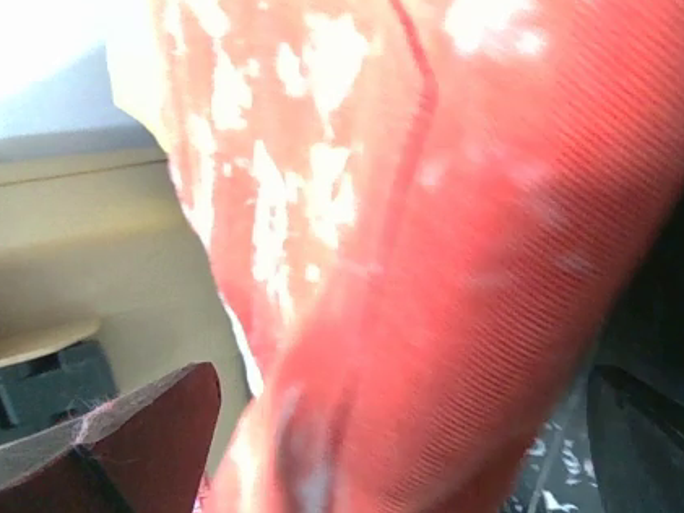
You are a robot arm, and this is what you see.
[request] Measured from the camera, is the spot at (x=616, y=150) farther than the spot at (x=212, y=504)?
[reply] No
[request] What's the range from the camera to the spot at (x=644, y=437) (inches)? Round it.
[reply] 4 in
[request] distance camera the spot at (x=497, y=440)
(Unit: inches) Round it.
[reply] 4 in
